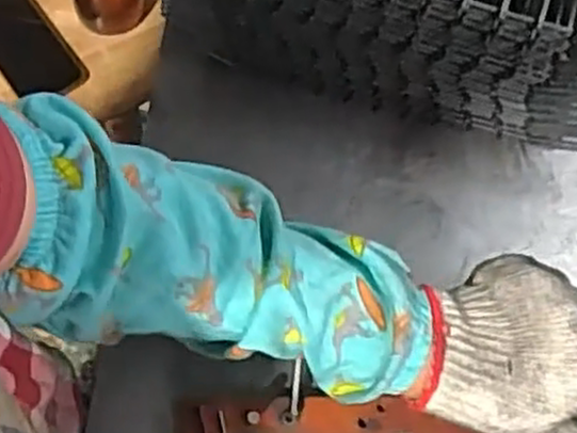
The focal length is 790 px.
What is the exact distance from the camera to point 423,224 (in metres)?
0.542

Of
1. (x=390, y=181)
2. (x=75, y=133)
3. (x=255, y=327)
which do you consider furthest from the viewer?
(x=390, y=181)

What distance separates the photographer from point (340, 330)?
40.3cm

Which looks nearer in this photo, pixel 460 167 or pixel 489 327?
pixel 489 327

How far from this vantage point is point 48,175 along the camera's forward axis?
0.328m

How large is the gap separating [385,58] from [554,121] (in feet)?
0.364

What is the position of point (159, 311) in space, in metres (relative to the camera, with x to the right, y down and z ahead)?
(-0.063, 0.047, 0.381)

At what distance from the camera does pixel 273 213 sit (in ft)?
1.299

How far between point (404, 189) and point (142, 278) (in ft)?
0.769

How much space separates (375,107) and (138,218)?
0.254 metres

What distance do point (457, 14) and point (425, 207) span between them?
0.134 m

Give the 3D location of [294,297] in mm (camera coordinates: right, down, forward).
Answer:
(2, 39, 387)

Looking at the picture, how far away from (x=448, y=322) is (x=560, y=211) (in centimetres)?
16.9

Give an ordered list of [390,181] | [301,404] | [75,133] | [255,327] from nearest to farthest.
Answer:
[75,133] < [255,327] < [301,404] < [390,181]

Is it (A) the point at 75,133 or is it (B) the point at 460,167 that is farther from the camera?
(B) the point at 460,167

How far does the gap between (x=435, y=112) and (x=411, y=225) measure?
0.262 feet

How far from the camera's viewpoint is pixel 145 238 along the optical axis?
1.169ft

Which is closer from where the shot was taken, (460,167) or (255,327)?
(255,327)

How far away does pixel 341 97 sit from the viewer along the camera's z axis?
22.09 inches

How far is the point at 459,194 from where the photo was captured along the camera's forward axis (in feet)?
1.804

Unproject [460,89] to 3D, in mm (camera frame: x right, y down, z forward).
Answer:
(107, -82, 526)

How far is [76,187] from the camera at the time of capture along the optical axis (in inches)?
12.99

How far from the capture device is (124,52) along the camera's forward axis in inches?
34.27
